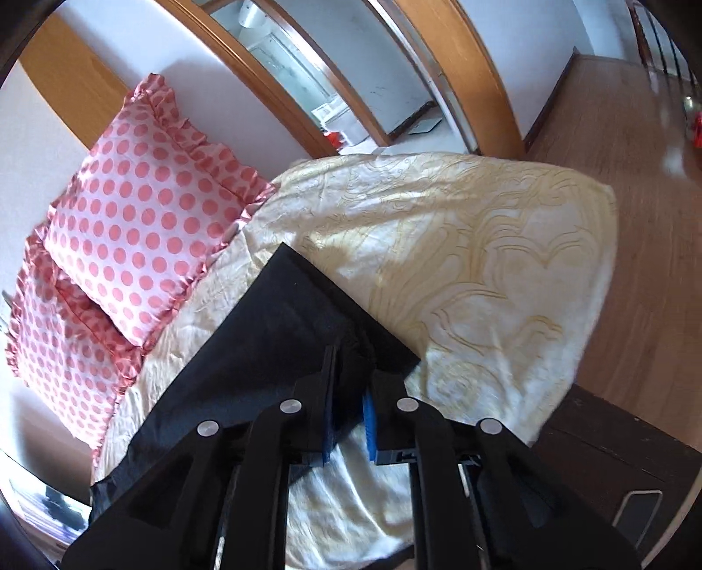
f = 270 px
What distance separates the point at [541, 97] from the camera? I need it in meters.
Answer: approximately 1.111 meters
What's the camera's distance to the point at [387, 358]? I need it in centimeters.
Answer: approximately 12.9 centimeters
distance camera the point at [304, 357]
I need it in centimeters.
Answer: approximately 16.0 centimeters
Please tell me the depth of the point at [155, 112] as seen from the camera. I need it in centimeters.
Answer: approximately 36.7 centimeters
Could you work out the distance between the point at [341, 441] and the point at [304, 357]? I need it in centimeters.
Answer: approximately 6.0 centimeters
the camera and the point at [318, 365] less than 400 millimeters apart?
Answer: yep
